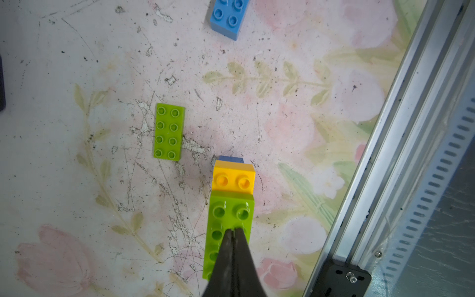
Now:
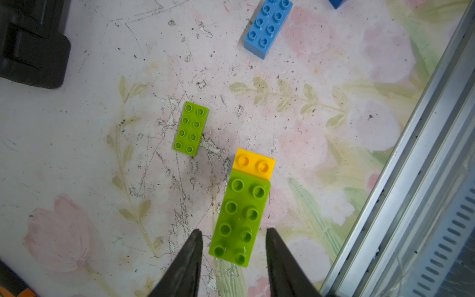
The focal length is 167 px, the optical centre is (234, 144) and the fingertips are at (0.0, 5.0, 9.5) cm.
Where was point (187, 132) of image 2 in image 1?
[165, 137]
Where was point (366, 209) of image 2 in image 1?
[355, 179]
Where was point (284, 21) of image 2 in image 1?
out of view
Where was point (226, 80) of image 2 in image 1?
[198, 71]
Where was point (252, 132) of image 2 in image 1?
[236, 124]
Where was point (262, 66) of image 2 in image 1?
[235, 49]
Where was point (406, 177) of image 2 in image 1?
[391, 142]
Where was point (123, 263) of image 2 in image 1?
[129, 275]
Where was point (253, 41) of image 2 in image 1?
[220, 22]
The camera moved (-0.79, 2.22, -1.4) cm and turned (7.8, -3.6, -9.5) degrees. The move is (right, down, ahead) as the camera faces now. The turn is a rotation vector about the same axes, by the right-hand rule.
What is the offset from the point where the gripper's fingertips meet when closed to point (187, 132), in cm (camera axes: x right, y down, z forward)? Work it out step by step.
In image 1: (165, 137)
Lens distortion: small
With the camera's turn undone = (165, 137) rotated by (-7.8, 3.6, 9.5) degrees = (177, 149)
Parallax in y = 149 - 132 = 17 px
Pixels from centre = 149 - 144 = 5 px
Depth = (focal length * move down - pixels from centre * move ahead) / parallax = (167 * 2.22 - 5 * (-1.4)) / 17 = (370.74 - (-7)) / 17 = 377.74 / 17 = 22.2 cm
Right of the camera = (x - centre x) * depth / focal length = (187 - 234) * 22.2 / 167 = -6.2 cm
Down from the camera = (y - centre y) * depth / focal length = (132 - 144) * 22.2 / 167 = -1.6 cm
Offset = (right, down, depth) - fingertips = (-6.2, -1.6, 22.2) - (0.0, 5.0, 9.5) = (-6.2, -6.6, 12.7) cm
Between the fingers? no
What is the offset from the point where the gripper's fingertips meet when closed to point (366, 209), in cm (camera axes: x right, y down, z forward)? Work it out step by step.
In image 1: (355, 179)
Lens distortion: small, but non-square pixels can throw off triangulation
Depth by eye: about 22.4 cm
Right of the camera: about 17.9 cm
Down from the camera: about 8.2 cm
Offset = (right, down, depth) - fingertips = (17.9, 8.2, 22.4) - (0.0, 5.0, 9.5) = (17.9, 3.2, 12.9) cm
Between the fingers? no
